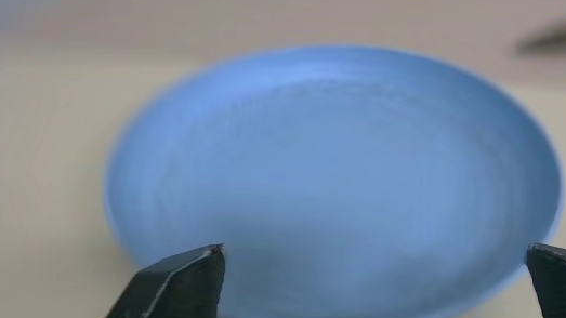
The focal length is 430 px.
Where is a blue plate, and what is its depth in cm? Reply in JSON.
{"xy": [334, 182], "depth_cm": 20.2}
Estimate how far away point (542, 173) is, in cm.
18.6
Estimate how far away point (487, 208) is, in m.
0.186
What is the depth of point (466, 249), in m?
0.172
